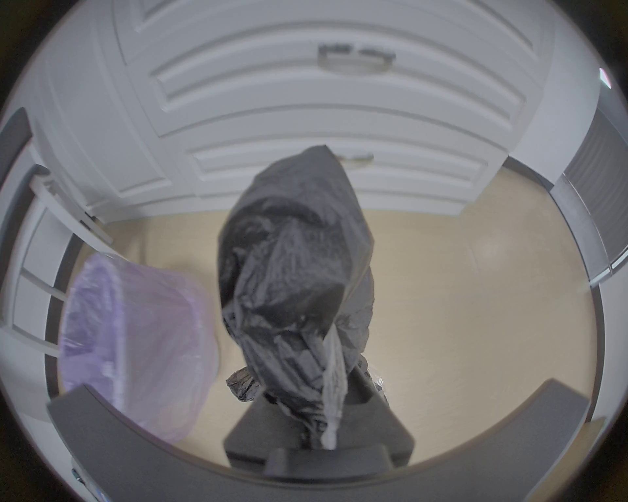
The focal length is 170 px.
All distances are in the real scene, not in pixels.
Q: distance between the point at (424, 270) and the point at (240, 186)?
About 50.5 centimeters.

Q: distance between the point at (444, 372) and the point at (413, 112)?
About 51.2 centimeters.

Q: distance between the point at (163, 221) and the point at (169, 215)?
About 3.2 centimeters.

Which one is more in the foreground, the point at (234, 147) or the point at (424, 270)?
The point at (234, 147).

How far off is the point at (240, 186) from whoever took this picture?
About 39.7 centimeters.

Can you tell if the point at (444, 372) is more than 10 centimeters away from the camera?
Yes.

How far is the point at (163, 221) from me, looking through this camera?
About 46.9 centimeters.

